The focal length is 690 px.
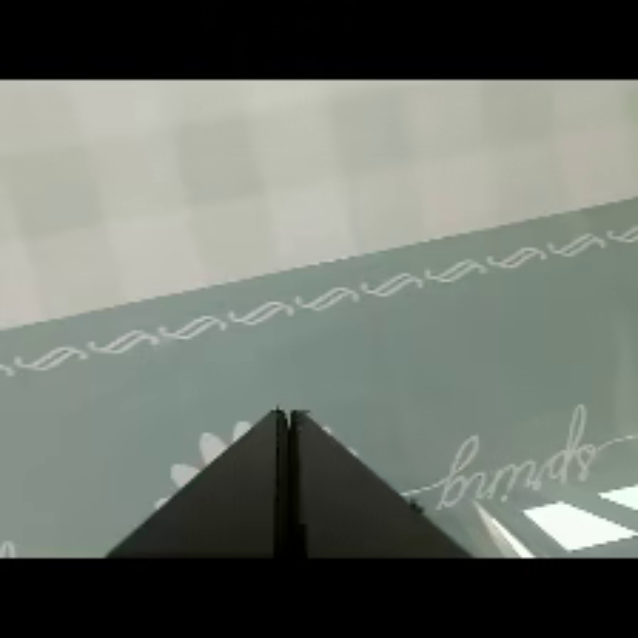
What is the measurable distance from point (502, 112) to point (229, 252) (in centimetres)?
16.1

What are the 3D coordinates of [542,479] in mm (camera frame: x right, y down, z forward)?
(140, 86, 390)

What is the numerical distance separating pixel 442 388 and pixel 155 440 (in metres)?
0.155

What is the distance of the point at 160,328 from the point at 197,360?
0.024m

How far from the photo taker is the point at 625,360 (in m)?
0.387

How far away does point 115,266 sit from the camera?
335mm

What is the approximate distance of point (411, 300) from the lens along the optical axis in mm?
362

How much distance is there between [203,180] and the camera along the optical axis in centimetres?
33.7

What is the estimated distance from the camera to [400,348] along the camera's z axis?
0.365m

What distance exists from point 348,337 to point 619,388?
0.162 metres

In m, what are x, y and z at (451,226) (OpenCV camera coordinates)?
(0.082, -0.055, 0.361)

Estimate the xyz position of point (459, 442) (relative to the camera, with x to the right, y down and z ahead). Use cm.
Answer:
(9.0, 6.3, 37.8)

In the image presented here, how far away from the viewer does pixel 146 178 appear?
33.2 cm

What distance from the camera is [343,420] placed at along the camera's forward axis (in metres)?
0.365

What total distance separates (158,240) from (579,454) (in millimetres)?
263

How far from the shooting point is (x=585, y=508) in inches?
15.66

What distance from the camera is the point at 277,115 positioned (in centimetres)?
33.8

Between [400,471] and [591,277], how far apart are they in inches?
5.90
